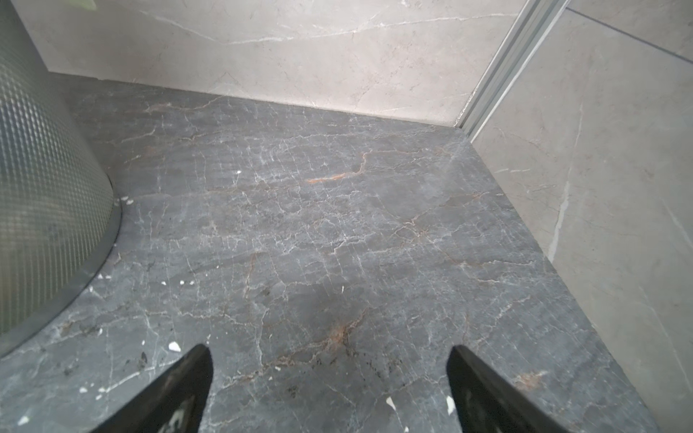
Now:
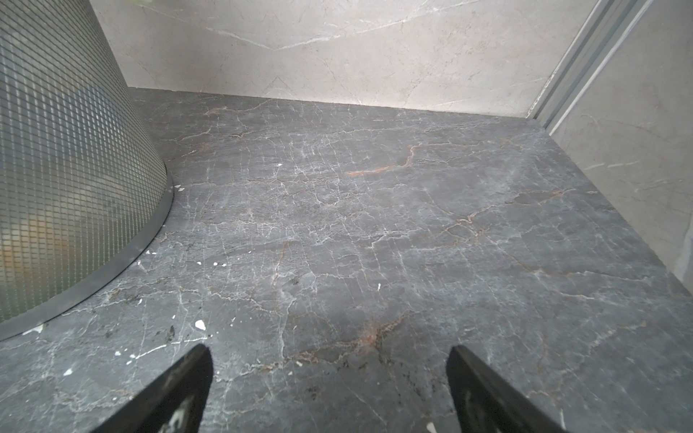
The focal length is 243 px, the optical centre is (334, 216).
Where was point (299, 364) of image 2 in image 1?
[277, 368]
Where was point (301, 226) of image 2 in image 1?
[267, 236]
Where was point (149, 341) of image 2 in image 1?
[119, 371]
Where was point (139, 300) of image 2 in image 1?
[98, 330]
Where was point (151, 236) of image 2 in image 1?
[102, 258]
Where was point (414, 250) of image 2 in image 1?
[370, 253]
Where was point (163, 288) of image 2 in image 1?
[126, 314]
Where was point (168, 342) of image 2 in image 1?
[141, 369]
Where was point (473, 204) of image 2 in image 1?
[416, 208]
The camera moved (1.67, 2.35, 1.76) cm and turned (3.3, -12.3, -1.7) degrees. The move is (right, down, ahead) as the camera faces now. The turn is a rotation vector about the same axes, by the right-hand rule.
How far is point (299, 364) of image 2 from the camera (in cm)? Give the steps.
Match in image 1: (277, 368)
Lens distortion: small, but non-square pixels can throw off triangulation
Depth by eye ≈ 16.0 cm
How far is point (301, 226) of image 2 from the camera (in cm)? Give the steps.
Match in image 1: (267, 236)
Lens distortion: small
With the camera's turn undone = (267, 236) rotated by (-3.3, 12.3, 1.7) degrees = (320, 248)
Disparity in y = 248 - 226 = 22 px
Pixels from centre = 248 - 216 = 32 px
Depth = (focal length × move down - pixels from centre × move ahead) / disparity = (243 × 2.35 - 32 × 1.76) / 22 = (571.05 - 56.32) / 22 = 514.73 / 22 = 23.4 cm
